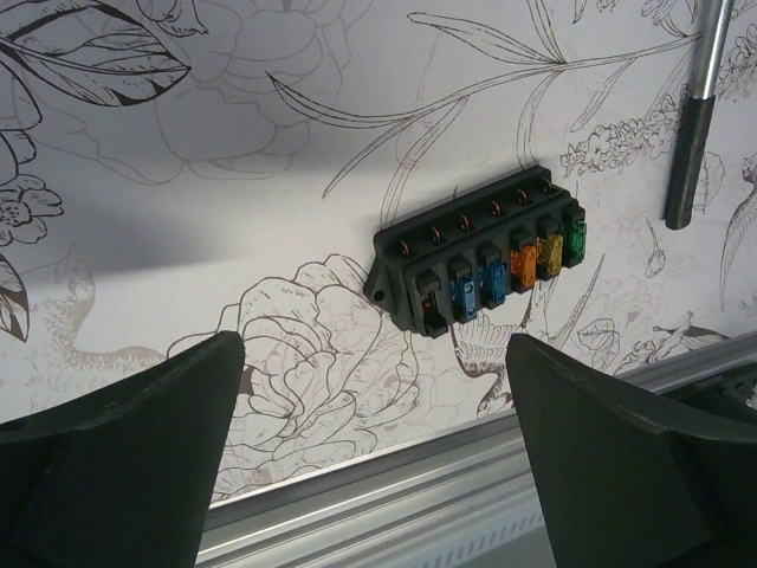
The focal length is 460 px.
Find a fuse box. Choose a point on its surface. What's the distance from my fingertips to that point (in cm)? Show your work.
Where the fingertips would meet: pixel (359, 341), depth ≈ 15.0 cm
Fuse box: pixel (453, 260), depth ≈ 19.2 cm
Ahead = object depth - fingertip depth = 19.2 - 15.0 = 4.2 cm
Right of the fingertips ≈ 3.7 cm
Down from the fingertips ≈ -2.8 cm
Total distance = √(ahead² + right² + down²) = √(4.2² + 3.7² + (-2.8)²) = 6.3 cm
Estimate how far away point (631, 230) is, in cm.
28.6
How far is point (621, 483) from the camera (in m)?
0.079
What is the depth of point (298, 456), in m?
0.244
